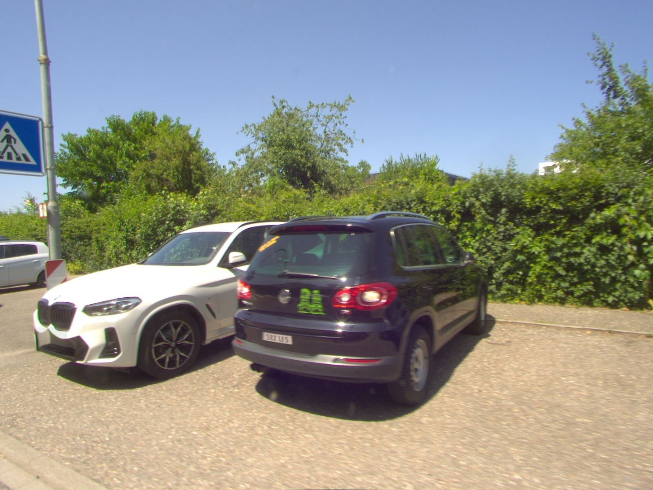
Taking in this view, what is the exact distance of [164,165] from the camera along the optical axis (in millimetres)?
17551

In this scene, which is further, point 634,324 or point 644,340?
point 634,324

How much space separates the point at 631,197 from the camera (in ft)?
21.3

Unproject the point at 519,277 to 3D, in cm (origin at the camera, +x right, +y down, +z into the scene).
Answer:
(358, 57, 738)

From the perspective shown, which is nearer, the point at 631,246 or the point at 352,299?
the point at 352,299

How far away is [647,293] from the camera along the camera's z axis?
21.1ft

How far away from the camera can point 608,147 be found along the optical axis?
8.23 meters

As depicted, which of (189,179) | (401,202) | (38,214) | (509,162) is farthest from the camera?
(38,214)

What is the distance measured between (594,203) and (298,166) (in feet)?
37.9

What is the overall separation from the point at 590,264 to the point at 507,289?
139 centimetres

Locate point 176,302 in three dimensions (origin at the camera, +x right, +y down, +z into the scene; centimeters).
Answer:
(-165, 61, 443)

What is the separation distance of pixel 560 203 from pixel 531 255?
996mm

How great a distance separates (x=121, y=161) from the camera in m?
25.0

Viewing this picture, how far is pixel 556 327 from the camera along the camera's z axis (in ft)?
18.9

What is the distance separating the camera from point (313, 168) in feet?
57.2

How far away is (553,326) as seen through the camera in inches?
227

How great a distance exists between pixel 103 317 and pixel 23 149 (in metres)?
3.37

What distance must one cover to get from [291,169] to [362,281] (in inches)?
587

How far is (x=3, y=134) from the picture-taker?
5557 mm

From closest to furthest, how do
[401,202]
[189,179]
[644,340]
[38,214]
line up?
[644,340], [401,202], [189,179], [38,214]

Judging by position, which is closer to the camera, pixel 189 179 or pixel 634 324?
pixel 634 324

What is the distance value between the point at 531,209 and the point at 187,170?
49.8ft

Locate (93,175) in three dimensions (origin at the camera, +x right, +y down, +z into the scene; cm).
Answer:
(-1507, -431, 2621)
